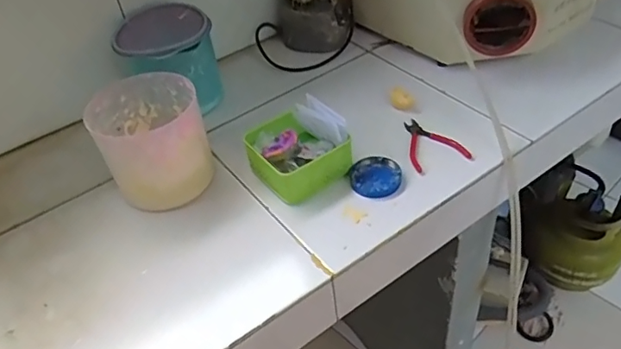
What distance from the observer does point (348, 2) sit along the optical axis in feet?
3.590

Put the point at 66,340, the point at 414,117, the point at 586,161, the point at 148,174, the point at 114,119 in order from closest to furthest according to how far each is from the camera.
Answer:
the point at 66,340, the point at 148,174, the point at 114,119, the point at 414,117, the point at 586,161

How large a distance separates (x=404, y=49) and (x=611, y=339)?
3.330 feet

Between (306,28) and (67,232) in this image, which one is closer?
(67,232)

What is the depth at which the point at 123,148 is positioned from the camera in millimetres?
729

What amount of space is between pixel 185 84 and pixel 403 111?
1.226ft

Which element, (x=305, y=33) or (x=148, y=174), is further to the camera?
(x=305, y=33)

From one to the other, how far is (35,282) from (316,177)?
42.0 cm

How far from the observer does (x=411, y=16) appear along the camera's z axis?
99.4 cm

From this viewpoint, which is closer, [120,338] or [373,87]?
[120,338]

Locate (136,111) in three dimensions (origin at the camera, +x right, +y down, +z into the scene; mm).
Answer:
(-282, -103, 865)

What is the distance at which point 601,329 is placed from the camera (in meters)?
1.468

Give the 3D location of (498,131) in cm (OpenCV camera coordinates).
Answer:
(30.3, -6.9, 85.7)

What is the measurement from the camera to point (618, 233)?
1.430 metres

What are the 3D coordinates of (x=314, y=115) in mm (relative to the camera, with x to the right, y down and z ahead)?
(6, -91, 825)

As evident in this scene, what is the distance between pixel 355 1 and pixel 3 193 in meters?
0.752

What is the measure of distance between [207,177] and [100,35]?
1.242 feet

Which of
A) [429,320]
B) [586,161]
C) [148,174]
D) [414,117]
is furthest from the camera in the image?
[586,161]

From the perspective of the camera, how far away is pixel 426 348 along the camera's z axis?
108.7cm

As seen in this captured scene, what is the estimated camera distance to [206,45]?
37.62 inches

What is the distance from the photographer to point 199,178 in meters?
0.809

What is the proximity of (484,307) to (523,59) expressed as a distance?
0.768 meters

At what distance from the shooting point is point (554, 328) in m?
1.468
